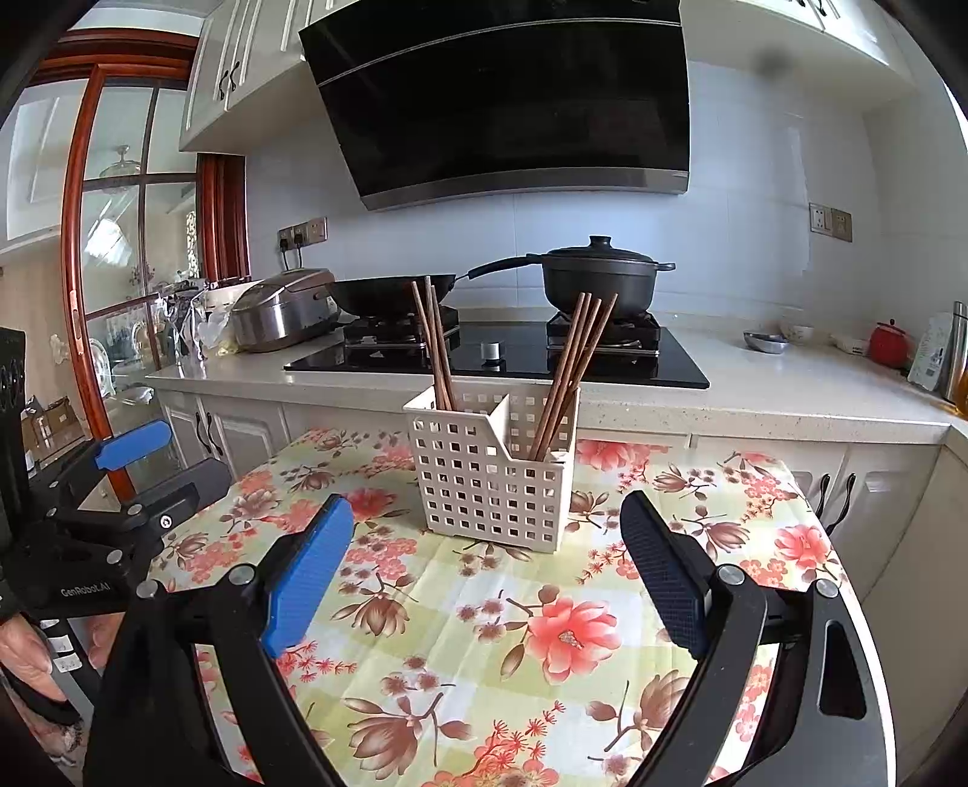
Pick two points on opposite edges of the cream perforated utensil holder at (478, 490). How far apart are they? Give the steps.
Actual size ≈ 16.0 cm
Edges: (480, 539), (493, 383)
Size in the image = √((493 − 480)² + (539 − 383)²) = 157 px
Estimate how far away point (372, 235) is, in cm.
110.8
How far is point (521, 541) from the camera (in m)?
0.348
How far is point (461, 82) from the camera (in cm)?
63.8
